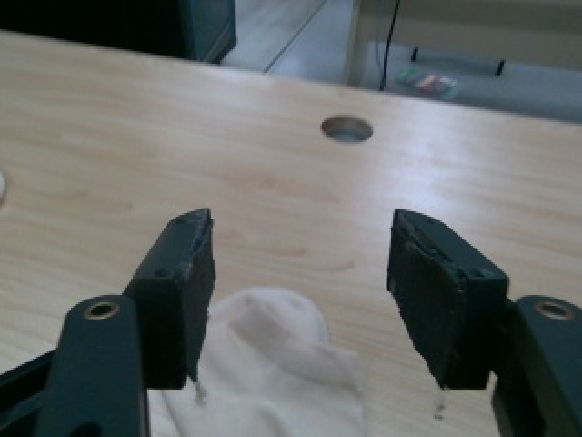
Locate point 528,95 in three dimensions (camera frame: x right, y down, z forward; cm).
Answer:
(100.4, -52.1, 172.2)

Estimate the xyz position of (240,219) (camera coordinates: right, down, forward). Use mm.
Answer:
(-36, 1, 282)

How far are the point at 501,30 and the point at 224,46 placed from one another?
44.10 inches

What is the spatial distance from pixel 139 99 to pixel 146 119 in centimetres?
4.2

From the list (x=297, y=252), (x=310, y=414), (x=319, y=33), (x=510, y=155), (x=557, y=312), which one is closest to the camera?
(x=557, y=312)

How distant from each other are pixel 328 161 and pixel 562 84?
1.957 metres

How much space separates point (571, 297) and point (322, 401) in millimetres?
166

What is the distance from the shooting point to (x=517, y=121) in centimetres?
39.1

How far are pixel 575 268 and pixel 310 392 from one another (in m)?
0.191

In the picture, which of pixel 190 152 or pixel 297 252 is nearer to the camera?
pixel 297 252

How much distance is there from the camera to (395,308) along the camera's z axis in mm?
234

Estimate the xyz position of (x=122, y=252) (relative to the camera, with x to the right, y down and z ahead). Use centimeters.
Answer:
(-11.2, 2.2, 25.5)

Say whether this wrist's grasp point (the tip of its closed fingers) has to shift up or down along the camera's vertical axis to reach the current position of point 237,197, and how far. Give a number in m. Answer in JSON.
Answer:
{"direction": "up", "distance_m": 0.024}

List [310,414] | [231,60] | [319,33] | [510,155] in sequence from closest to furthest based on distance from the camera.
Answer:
[310,414], [510,155], [231,60], [319,33]

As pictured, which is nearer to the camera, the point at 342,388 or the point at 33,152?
the point at 342,388

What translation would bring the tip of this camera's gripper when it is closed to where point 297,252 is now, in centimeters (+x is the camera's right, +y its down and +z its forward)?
(0.1, 1.4, 14.9)

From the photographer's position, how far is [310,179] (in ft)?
1.034

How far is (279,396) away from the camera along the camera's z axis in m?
0.195

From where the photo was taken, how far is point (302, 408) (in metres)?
0.192

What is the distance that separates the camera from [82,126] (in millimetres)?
361

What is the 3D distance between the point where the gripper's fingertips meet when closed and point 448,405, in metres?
0.139

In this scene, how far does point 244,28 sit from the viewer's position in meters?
2.145

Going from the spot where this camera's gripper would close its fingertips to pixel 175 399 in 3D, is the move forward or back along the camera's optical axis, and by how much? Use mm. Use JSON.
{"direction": "forward", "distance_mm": 78}

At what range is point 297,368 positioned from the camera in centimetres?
20.6

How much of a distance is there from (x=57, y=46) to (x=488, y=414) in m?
0.587

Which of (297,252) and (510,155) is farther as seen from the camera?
(510,155)

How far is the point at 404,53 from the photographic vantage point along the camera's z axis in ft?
6.536
